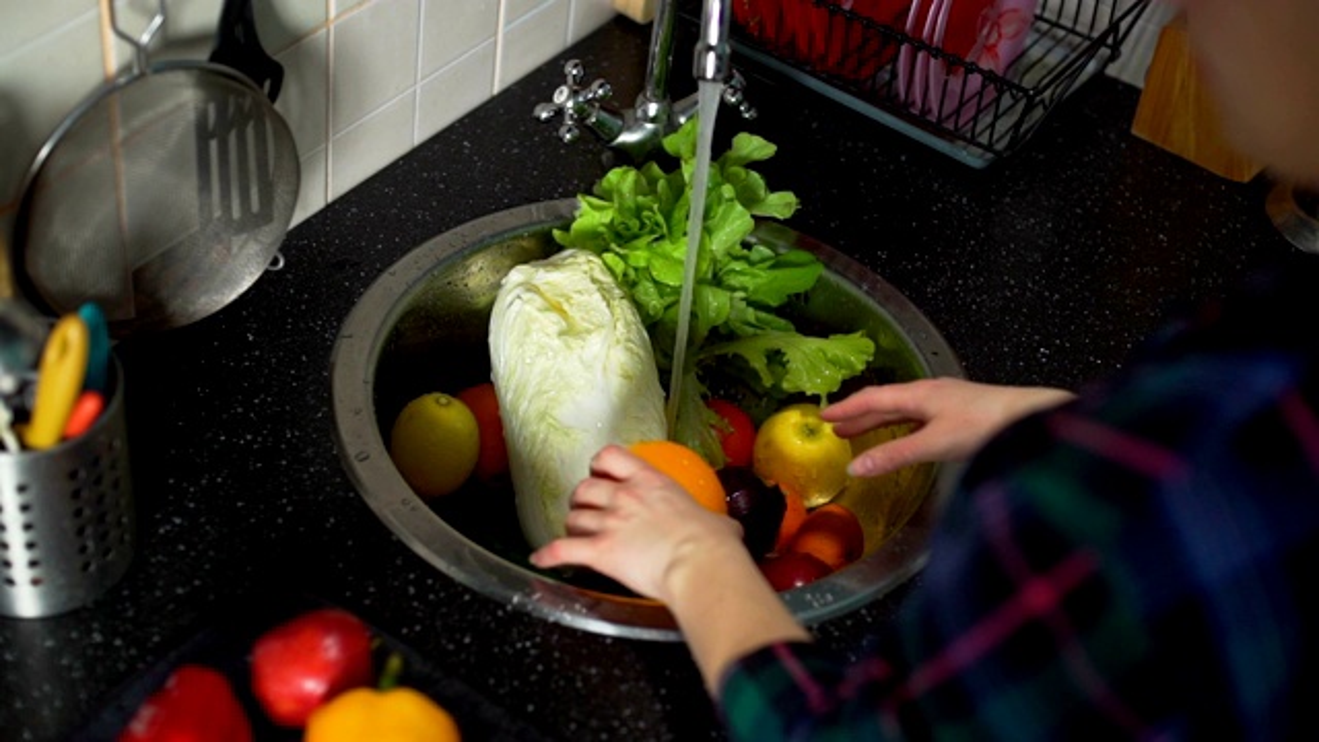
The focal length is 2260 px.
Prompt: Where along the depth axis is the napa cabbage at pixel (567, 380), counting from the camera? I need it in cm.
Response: 163.6 centimeters

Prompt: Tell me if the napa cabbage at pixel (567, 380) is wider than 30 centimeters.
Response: No

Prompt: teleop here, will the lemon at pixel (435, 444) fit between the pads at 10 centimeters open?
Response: Yes

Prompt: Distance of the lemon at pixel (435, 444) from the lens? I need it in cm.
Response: 164.2 centimeters

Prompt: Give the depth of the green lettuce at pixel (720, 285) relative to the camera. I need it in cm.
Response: 175.1 centimeters

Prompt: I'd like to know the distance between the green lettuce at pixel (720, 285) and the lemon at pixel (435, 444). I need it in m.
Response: 0.264 meters

